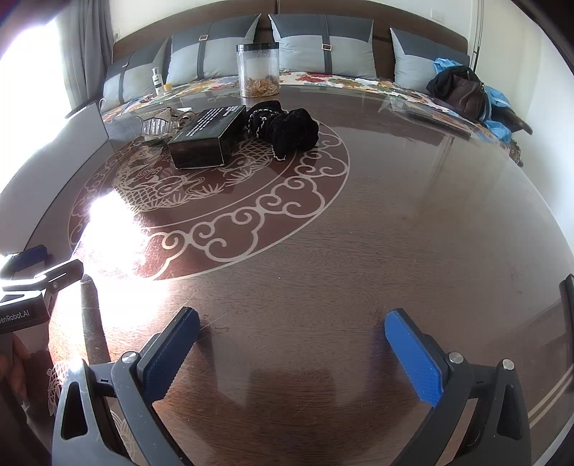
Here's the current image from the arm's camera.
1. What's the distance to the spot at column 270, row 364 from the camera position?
Approximately 9.9 centimeters.
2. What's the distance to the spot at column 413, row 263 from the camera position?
Approximately 13.4 centimeters.
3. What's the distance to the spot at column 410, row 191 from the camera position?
Approximately 18.0 centimeters.
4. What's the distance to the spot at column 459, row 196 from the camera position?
Approximately 18.1 centimeters.
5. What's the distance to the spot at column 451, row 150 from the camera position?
Approximately 25.1 centimeters.
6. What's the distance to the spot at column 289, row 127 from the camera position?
Approximately 18.9 centimeters.
